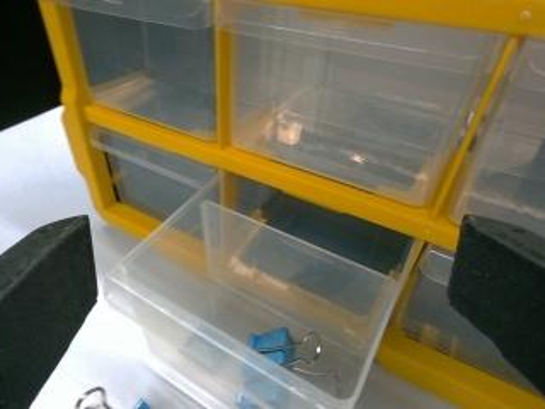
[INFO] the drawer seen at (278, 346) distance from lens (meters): 0.206
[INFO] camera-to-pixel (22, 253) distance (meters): 0.068
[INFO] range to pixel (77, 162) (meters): 0.291
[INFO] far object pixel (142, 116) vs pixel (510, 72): pixel (142, 116)
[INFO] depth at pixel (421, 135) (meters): 0.168
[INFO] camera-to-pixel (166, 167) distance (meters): 0.247
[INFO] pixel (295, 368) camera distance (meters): 0.241
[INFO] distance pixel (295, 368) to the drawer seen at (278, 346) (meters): 0.046
